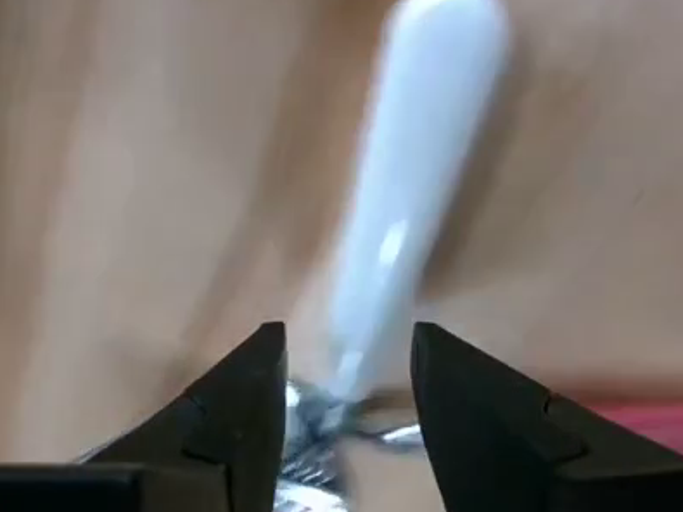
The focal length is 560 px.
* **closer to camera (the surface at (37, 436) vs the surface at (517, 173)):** surface at (517, 173)
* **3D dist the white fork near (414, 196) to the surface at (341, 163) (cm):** 1.4
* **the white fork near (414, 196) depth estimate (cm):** 9.9
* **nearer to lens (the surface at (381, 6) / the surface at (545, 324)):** surface at (381, 6)
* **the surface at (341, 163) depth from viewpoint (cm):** 9.8
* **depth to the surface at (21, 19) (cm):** 9.2
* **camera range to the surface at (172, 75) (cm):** 9.4
